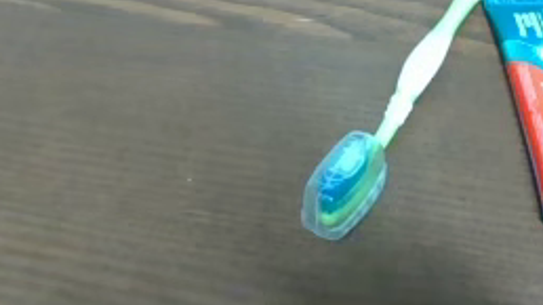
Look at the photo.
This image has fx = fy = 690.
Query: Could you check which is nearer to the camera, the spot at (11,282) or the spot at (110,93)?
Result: The spot at (11,282).
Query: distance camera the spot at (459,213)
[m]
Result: 0.242 meters.
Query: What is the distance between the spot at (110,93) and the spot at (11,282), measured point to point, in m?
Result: 0.090 meters.
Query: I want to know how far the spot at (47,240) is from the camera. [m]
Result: 0.246 meters.
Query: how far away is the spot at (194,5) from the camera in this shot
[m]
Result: 0.324 meters.
